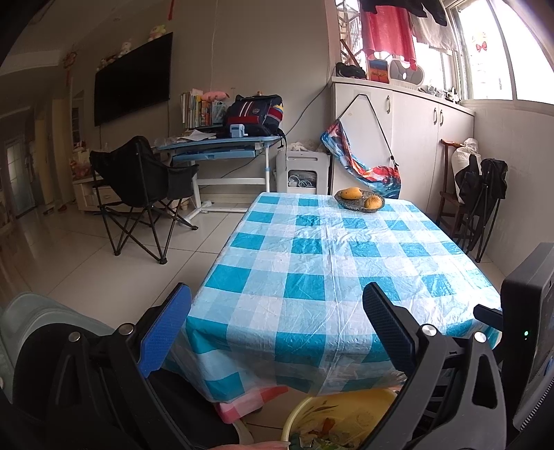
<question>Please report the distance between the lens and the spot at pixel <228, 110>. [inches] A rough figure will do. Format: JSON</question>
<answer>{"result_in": 45}</answer>
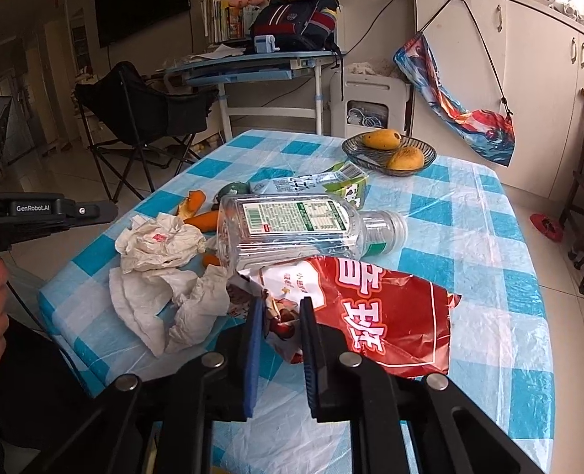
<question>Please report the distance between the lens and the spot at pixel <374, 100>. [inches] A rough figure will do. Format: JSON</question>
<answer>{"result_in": 43}</answer>
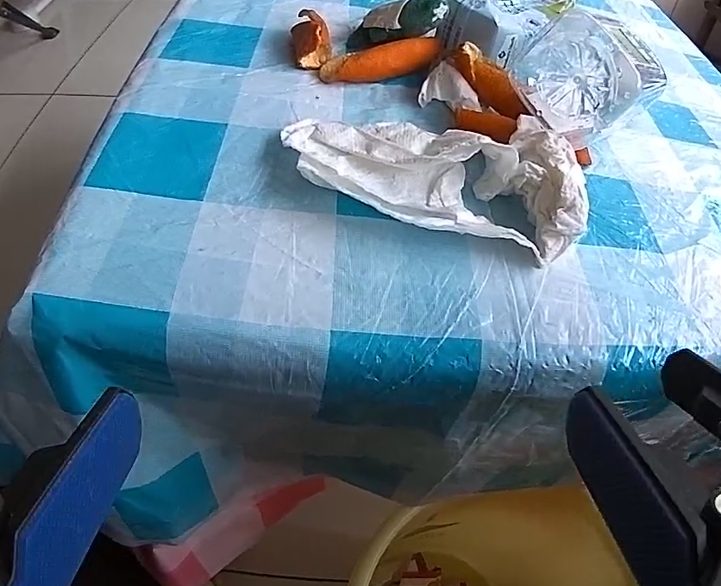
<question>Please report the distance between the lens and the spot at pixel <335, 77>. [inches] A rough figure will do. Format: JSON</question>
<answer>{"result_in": 11}</answer>
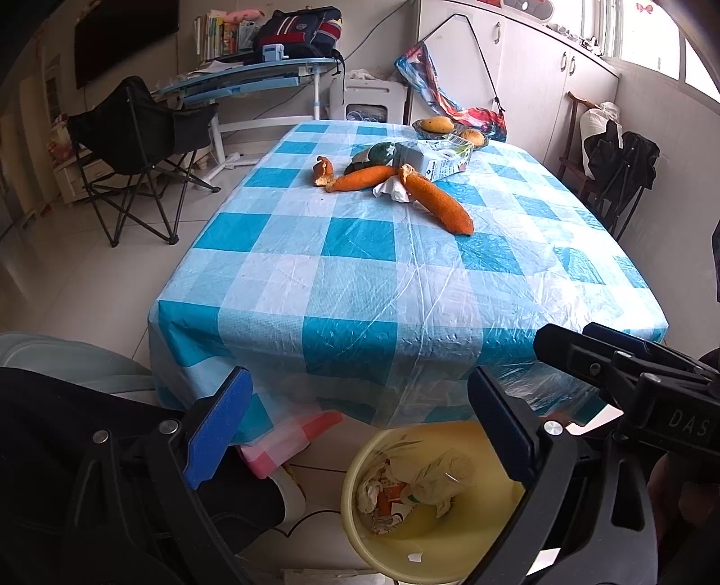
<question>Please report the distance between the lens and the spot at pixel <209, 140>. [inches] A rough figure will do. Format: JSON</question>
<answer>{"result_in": 34}</answer>
